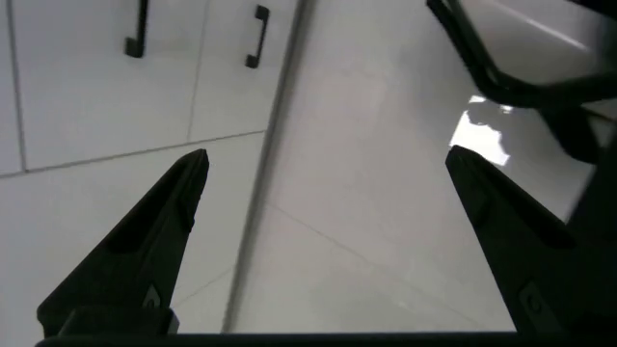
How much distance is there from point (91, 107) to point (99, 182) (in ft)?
0.33

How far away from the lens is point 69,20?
0.31m

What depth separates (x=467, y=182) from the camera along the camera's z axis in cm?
11.1

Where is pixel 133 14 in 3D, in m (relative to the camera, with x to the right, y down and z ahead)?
(-0.193, -0.182, 0.349)

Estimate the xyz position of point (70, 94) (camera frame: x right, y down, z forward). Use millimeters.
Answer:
(-252, -89, 335)

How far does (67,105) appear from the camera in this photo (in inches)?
13.25

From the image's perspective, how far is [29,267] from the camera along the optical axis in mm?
379

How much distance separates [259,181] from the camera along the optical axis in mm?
676

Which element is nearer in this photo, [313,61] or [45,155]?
[45,155]

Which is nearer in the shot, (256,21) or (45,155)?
(45,155)

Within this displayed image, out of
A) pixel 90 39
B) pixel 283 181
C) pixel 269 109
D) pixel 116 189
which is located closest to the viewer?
pixel 90 39

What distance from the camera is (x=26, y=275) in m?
0.38

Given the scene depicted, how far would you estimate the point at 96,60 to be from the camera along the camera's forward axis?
1.115ft

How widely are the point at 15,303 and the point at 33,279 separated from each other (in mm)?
34

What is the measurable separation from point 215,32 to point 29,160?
0.27 m

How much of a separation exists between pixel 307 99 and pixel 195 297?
0.49 m

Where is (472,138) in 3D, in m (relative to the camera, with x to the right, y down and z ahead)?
(0.296, -0.072, 0.561)

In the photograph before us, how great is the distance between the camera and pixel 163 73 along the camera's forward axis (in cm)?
40.3

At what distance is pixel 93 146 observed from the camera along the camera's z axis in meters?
0.38

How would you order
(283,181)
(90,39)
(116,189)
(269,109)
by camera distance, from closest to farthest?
(90,39), (116,189), (269,109), (283,181)

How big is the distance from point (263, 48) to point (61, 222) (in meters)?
0.38

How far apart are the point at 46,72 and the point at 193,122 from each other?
184mm

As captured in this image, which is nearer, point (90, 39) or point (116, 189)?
point (90, 39)
